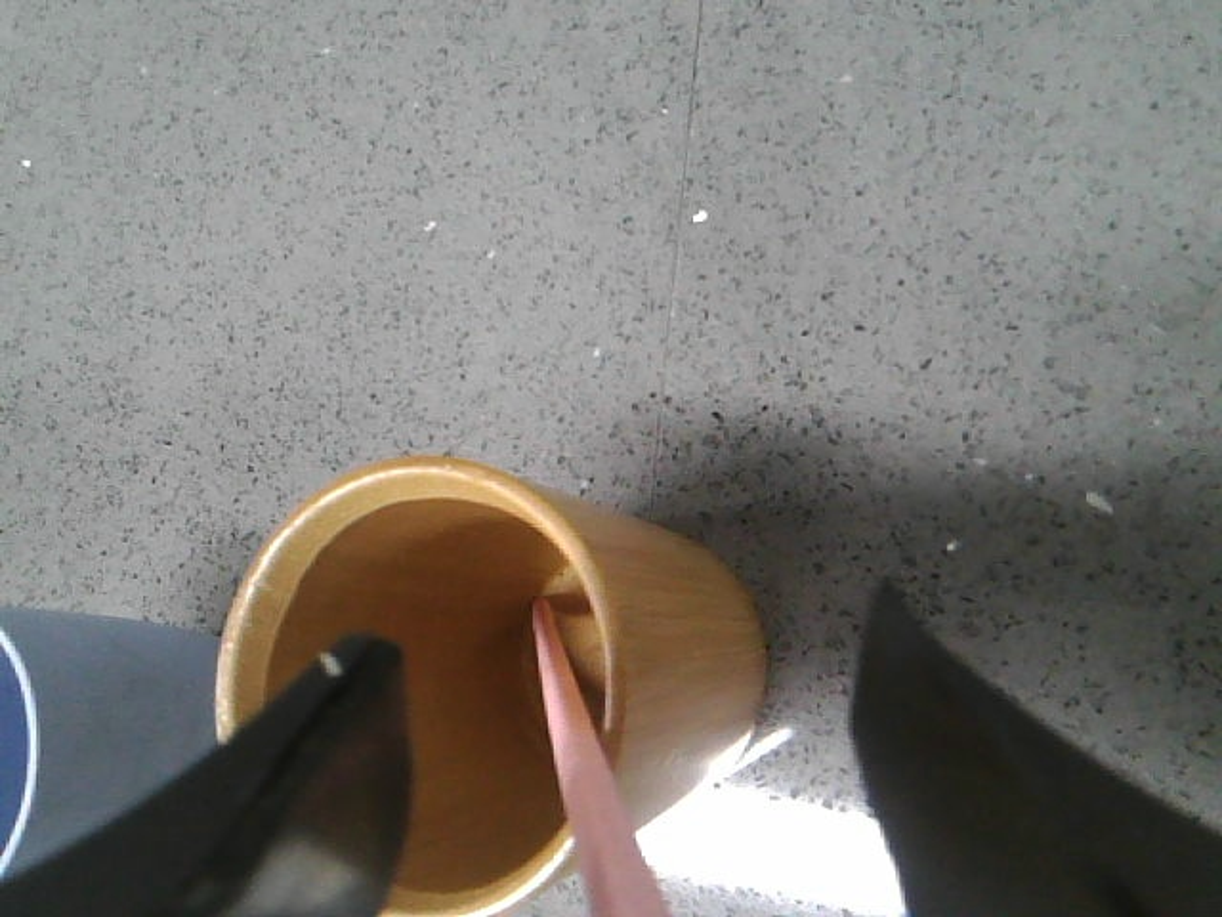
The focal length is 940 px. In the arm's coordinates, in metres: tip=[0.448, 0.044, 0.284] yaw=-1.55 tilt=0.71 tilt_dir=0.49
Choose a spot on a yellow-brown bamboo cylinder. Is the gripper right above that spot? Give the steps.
Yellow-brown bamboo cylinder: pixel (659, 629)
Going straight down, the gripper lands at: (838, 686)
Error right in the image ≈ -0.015 m
Error up in the image ≈ 0.011 m
Image right, in the arm's axes = (cos(yaw), sin(yaw)) = (cos(-1.55), sin(-1.55)) = (0.021, -1.000)
Image up, in the arm's axes = (-sin(yaw), cos(yaw)) = (1.000, 0.021)
Move = error right × image right + error up × image up = -0.015 × (0.021, -1.000) + 0.011 × (1.000, 0.021) = (0.011, 0.015) m
Target = tip + move = (0.448, 0.044) + (0.011, 0.015) = (0.459, 0.059) m
Distance to move = √(0.011² + 0.015²) = 0.019 m
Lined up (within 0.02 m)? 0.019 < 0.02, so yes
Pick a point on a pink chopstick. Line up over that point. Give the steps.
Pink chopstick: pixel (577, 755)
Going straight down, the gripper lands at: (838, 686)
Error right in the image ≈ -0.016 m
Error up in the image ≈ -0.009 m
Image right, in the arm's axes = (cos(yaw), sin(yaw)) = (cos(-1.55), sin(-1.55)) = (0.021, -1.000)
Image up, in the arm's axes = (-sin(yaw), cos(yaw)) = (1.000, 0.021)
Move = error right × image right + error up × image up = -0.016 × (0.021, -1.000) + (-0.009) × (1.000, 0.021) = (-0.009, 0.016) m
Target = tip + move = (0.448, 0.044) + (-0.009, 0.016) = (0.439, 0.060) m
Distance to move = √((-0.009)² + 0.016²) = 0.018 m
Lined up before the move (within 0.02 m)? 0.018 < 0.02, so yes
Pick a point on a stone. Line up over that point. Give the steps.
Stone: pixel (680, 287)
Going straight down, the gripper lands at: (838, 686)
Error right in the image ≈ -0.039 m
Error up in the image ≈ 0.126 m
Image right, in the arm's axes = (cos(yaw), sin(yaw)) = (cos(-1.55), sin(-1.55)) = (0.021, -1.000)
Image up, in the arm's axes = (-sin(yaw), cos(yaw)) = (1.000, 0.021)
Move = error right × image right + error up × image up = -0.039 × (0.021, -1.000) + 0.126 × (1.000, 0.021) = (0.125, 0.042) m
Target = tip + move = (0.448, 0.044) + (0.125, 0.042) = (0.573, 0.086) m
Distance to move = √(0.125² + 0.042²) = 0.132 m
Lined up before the move (within 0.02 m)? 0.132 ≥ 0.02, so no
